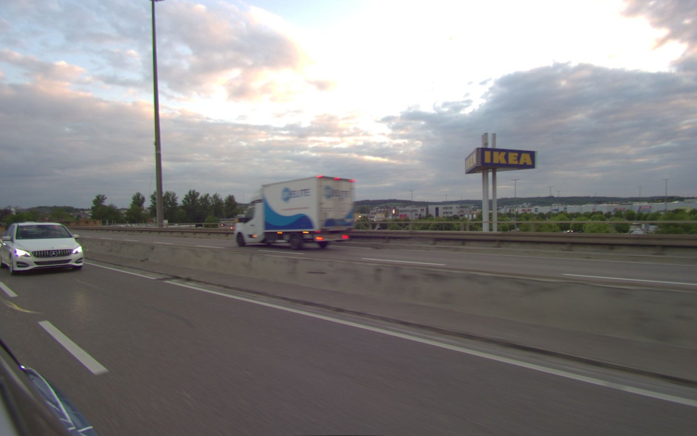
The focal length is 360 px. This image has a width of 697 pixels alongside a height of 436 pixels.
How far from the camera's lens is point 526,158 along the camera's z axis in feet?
213

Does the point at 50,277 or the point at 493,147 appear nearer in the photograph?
the point at 50,277

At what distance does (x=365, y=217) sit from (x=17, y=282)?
10867 mm

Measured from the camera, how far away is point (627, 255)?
1098 centimetres

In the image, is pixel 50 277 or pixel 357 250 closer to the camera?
pixel 50 277

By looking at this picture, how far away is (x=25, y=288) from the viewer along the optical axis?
8.41m

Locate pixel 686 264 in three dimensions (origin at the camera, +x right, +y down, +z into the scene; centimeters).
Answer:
(925, 124, 976)

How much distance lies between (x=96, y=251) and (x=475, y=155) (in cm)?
5899

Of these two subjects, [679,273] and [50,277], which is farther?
[50,277]

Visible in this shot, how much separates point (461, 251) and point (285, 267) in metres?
8.75

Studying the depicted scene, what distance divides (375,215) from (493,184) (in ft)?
185

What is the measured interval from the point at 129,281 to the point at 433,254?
32.7 ft

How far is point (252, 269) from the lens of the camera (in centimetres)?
873

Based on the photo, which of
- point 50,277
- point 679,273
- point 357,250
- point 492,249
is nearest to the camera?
point 679,273

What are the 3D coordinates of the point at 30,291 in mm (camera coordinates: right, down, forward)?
(-6906, 1606, 8001)

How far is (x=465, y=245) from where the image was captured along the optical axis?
49.4 feet

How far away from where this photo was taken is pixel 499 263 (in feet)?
34.9

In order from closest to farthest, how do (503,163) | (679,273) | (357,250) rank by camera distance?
(679,273)
(357,250)
(503,163)

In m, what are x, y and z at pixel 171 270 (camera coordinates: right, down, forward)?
(-5.07, 1.53, 10.72)

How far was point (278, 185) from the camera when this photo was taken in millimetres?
16641

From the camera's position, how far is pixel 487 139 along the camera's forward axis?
64.5 metres

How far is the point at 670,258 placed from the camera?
1033cm

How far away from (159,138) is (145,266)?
42.7m
